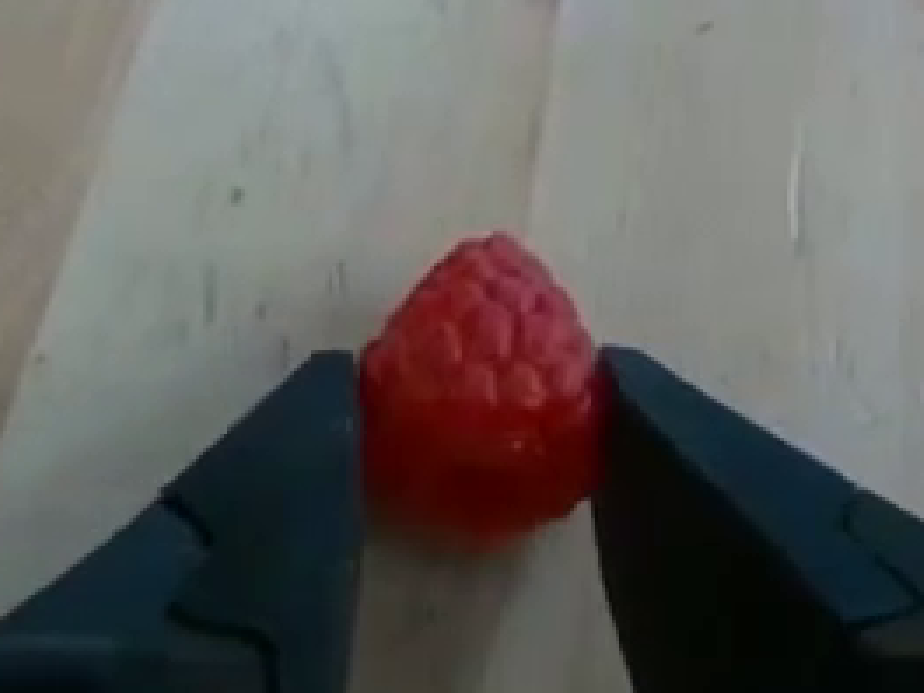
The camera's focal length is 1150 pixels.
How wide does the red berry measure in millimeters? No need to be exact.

Looks like 20 mm.

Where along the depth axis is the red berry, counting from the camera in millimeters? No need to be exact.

97 mm from the camera.

